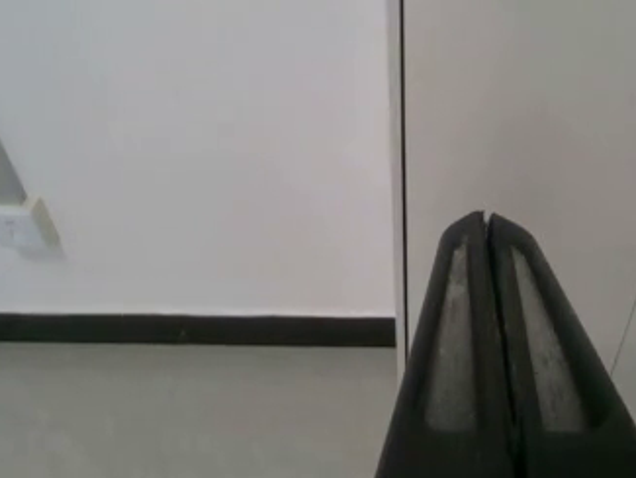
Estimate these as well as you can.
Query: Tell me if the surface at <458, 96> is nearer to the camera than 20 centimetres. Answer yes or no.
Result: no
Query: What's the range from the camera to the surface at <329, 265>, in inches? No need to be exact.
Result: 39 inches
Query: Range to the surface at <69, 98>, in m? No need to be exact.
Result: 0.88 metres
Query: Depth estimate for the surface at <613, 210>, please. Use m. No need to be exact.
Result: 0.55 metres
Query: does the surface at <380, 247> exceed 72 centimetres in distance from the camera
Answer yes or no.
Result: yes
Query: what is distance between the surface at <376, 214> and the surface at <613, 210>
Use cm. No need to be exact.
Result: 42 centimetres
